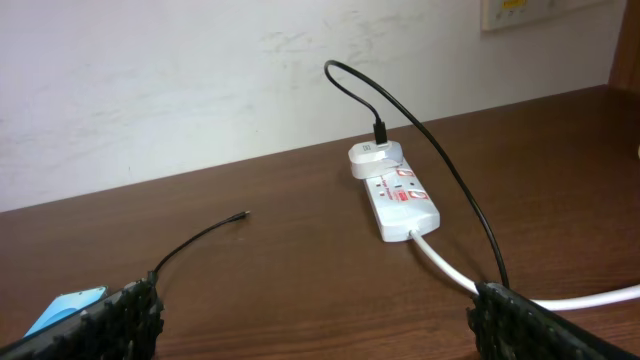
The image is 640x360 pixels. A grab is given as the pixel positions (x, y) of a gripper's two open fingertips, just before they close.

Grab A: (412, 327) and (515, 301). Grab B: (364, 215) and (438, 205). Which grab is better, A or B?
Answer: B

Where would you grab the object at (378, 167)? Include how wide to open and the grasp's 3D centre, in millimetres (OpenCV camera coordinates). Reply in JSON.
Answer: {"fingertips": [[363, 212], [431, 195]], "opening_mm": 85, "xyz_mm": [99, 30, 398]}

